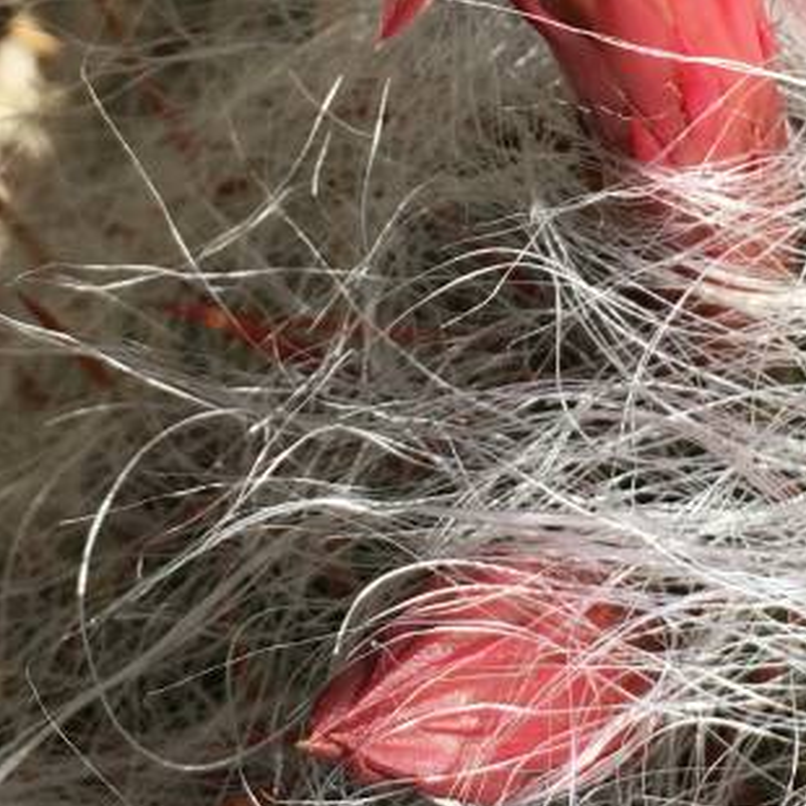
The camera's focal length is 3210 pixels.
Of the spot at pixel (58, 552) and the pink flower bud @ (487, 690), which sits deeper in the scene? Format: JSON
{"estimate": "spot at pixel (58, 552)"}
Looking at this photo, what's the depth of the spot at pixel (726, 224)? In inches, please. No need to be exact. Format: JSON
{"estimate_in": 9}
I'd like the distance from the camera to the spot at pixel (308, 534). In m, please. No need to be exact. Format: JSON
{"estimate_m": 0.25}
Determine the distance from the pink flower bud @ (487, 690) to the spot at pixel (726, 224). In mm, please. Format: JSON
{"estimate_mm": 39}
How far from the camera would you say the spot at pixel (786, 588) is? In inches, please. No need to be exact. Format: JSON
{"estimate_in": 9}
